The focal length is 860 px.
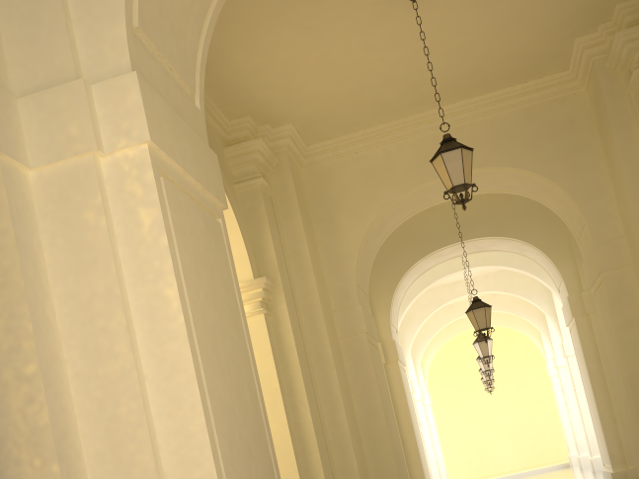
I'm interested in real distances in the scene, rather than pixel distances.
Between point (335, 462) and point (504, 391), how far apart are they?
27903 mm

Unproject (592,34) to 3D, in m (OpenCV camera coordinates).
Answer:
(3.71, -2.74, 12.39)

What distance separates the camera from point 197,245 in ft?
18.3

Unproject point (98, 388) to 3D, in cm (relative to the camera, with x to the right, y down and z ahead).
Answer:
(-124, 83, 480)

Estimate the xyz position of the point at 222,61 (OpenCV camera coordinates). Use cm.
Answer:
(-115, -207, 1089)

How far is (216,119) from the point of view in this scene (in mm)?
12066

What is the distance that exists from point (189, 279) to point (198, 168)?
1063 mm

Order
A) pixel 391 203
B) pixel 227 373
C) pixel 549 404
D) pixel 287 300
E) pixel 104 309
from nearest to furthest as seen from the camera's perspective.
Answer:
pixel 104 309, pixel 227 373, pixel 287 300, pixel 391 203, pixel 549 404

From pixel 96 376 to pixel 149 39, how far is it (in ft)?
7.23

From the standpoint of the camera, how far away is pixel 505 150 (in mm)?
13500

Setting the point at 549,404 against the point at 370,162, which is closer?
the point at 370,162

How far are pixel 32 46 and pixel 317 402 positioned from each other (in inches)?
299

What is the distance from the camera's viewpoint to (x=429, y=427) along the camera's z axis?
2966 cm

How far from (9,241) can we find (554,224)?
1431 cm

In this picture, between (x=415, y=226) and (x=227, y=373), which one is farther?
(x=415, y=226)

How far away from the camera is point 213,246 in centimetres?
597

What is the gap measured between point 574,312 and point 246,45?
371 inches

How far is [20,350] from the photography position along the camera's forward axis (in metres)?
4.62

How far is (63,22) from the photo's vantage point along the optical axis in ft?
17.5

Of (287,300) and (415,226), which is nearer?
(287,300)

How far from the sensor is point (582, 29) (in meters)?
12.2

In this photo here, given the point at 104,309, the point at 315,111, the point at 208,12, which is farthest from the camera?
the point at 315,111

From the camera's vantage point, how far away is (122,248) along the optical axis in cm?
507
